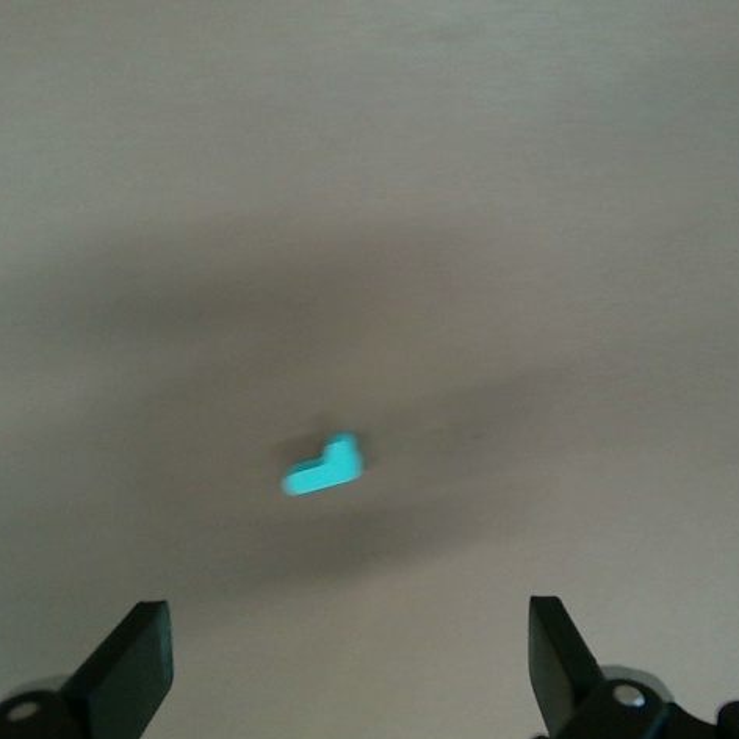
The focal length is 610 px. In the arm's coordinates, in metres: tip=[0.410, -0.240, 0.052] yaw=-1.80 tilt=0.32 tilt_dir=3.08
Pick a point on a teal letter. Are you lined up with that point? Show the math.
Teal letter: at (326, 468)
Going straight down, the gripper lands at: (352, 484)
Gap right in the picture ≈ -0.009 m
Gap up in the picture ≈ 0.012 m
Picture right, in the arm's axes = (cos(yaw), sin(yaw)) = (cos(-1.80), sin(-1.80)) = (-0.227, -0.974)
Picture up, in the arm's axes = (-sin(yaw), cos(yaw)) = (0.974, -0.227)
Move = gap right × picture right + gap up × picture up = -0.009 × (-0.227, -0.974) + 0.012 × (0.974, -0.227) = (0.014, 0.006) m
Target = tip + move = (0.410, -0.240) + (0.014, 0.006) = (0.424, -0.234) m
Length of the move = √(0.014² + 0.006²) = 0.015 m
Lined up (within 0.02 m)? 0.015 < 0.02, so yes
